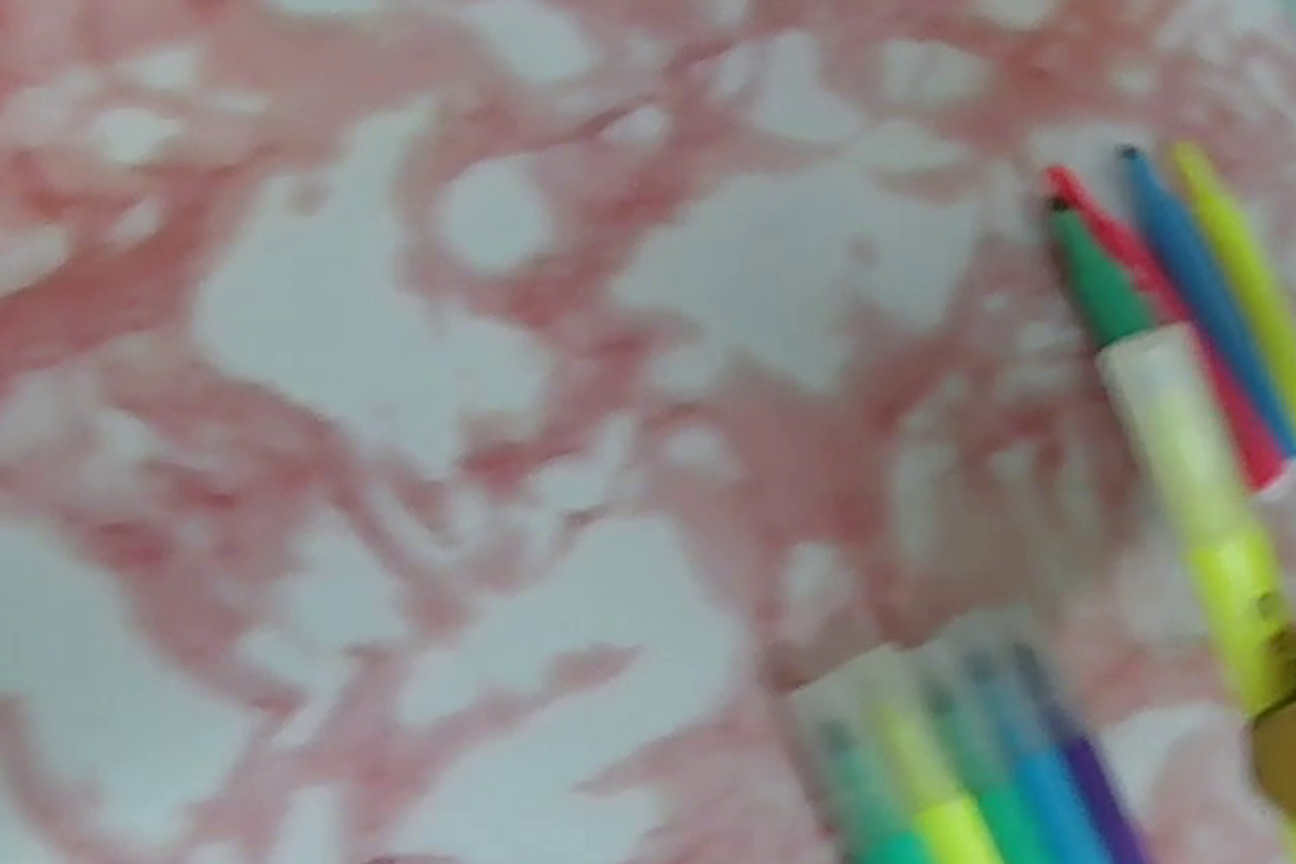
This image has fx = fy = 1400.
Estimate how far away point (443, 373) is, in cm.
26.8
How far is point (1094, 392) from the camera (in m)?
0.38
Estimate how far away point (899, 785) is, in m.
0.28
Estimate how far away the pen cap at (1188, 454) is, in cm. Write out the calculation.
Actual size: about 3.7 cm
Edges: (1141, 339), (1224, 539)
Size in the image = sqrt((1224 - 1141)^2 + (539 - 339)^2) = 217 px
Depth = focal length * actual size / size in the image = 1400 * 3.7 / 217 = 23.9 cm
